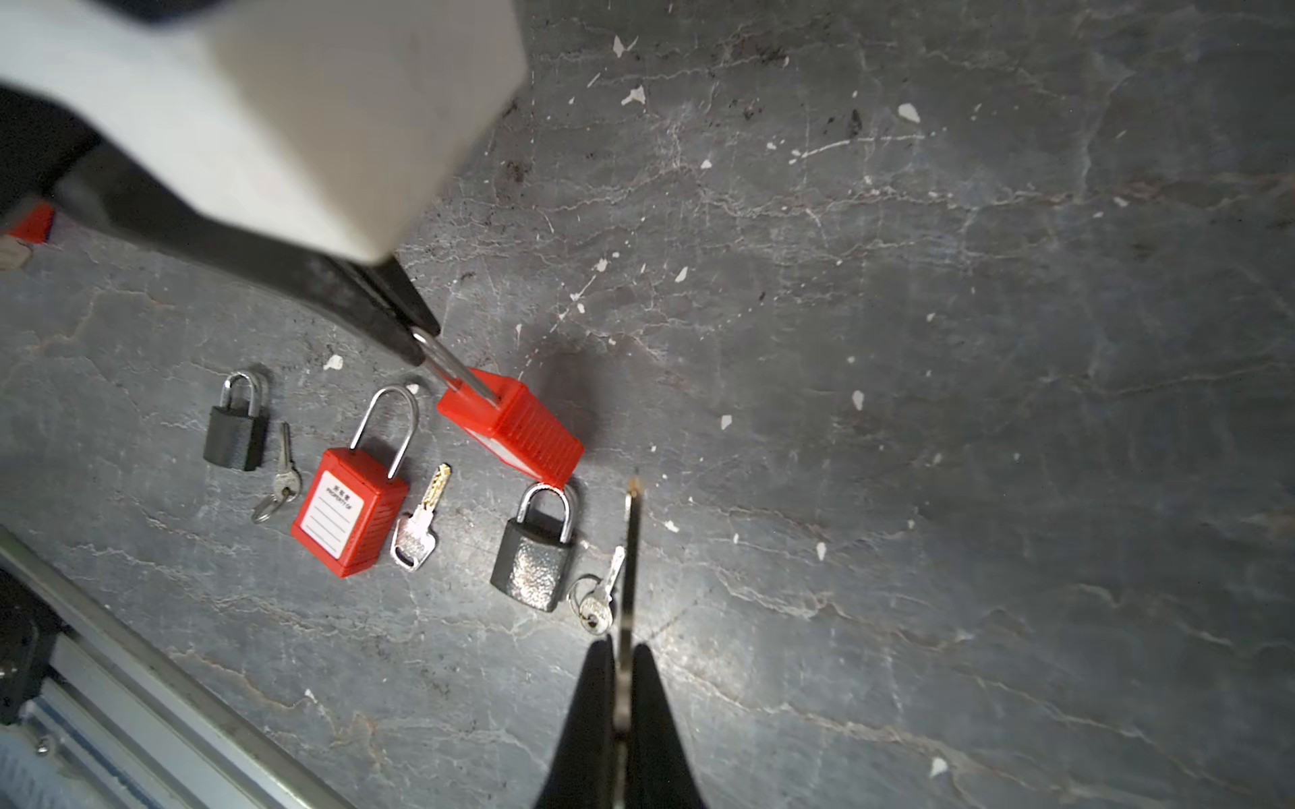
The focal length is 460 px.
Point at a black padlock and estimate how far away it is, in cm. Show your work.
Position in the image: (533, 560)
Opposite edges: (503, 535), (571, 555)
Apparent size = √((571 − 503)² + (555 − 535)²) = 71 px
Physical size ≈ 3.2 cm
Depth = focal length × physical size ÷ apparent size = 460 × 3.2 ÷ 71 = 20.7 cm
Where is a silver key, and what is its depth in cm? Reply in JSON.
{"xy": [285, 493], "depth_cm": 24.7}
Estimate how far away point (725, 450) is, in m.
0.19
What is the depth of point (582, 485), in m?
0.20
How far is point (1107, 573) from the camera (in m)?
0.15
